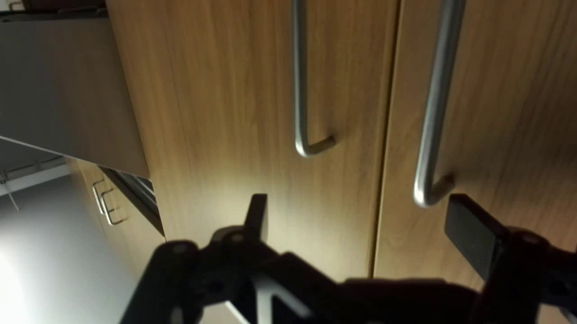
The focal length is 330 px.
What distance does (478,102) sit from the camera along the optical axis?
14.2 cm

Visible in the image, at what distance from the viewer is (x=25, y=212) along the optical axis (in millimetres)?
1963

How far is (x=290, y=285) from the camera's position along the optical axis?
85 millimetres

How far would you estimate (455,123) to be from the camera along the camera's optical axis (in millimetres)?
152

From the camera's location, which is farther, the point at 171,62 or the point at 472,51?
the point at 171,62

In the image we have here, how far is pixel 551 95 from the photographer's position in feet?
0.402

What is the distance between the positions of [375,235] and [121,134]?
0.454 metres

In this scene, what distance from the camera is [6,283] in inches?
59.25

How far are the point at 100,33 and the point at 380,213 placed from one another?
0.475 m

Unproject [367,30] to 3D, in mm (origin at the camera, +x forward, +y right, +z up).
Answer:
(169, 40, 67)

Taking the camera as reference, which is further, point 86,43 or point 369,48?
point 86,43

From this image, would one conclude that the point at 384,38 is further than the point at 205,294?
Yes

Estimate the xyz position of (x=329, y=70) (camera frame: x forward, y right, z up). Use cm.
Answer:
(19.5, 2.3, 5.4)

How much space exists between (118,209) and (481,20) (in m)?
0.908

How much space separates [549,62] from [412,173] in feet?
0.248

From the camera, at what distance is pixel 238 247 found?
110mm

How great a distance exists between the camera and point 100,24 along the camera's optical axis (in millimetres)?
468

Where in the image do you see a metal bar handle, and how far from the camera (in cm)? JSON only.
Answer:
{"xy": [300, 90], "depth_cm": 17.3}
